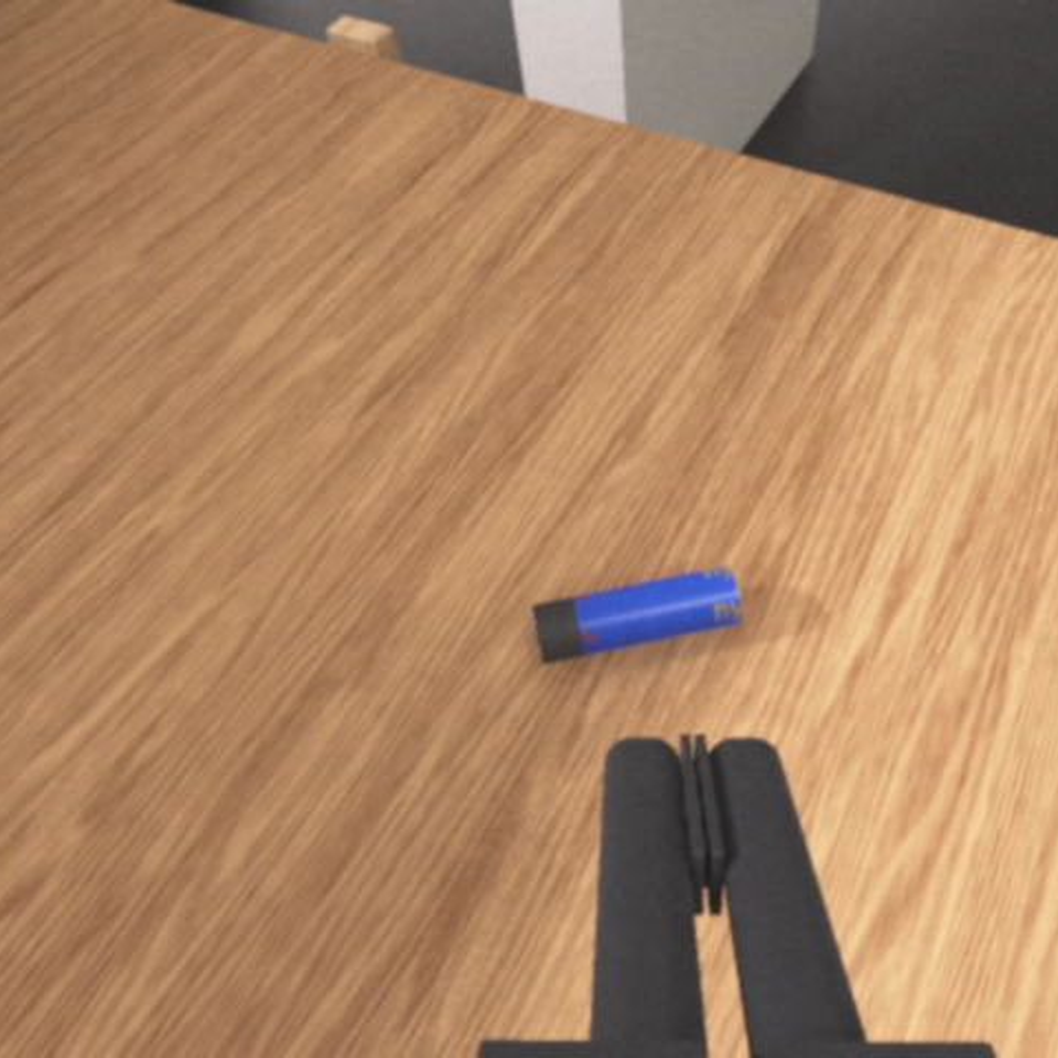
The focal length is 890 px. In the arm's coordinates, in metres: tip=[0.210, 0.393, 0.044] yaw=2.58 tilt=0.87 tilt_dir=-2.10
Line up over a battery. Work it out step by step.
Battery: pixel (635, 613)
Where the gripper would land, going straight down: (685, 909)
Offset right in the picture ≈ -0.014 m
Offset up in the picture ≈ 0.089 m
Picture right, in the arm's axes = (cos(yaw), sin(yaw)) = (cos(2.58), sin(2.58)) = (-0.846, 0.533)
Picture up, in the arm's axes = (-sin(yaw), cos(yaw)) = (-0.533, -0.846)
Move = offset right × picture right + offset up × picture up = -0.014 × (-0.846, 0.533) + 0.089 × (-0.533, -0.846) = (-0.036, -0.083) m
Target = tip + move = (0.210, 0.393) + (-0.036, -0.083) = (0.174, 0.310) m
Length of the move = √((-0.036)² + (-0.083)²) = 0.090 m
Already lined up (within 0.02 m)? 0.090 ≥ 0.02, so no
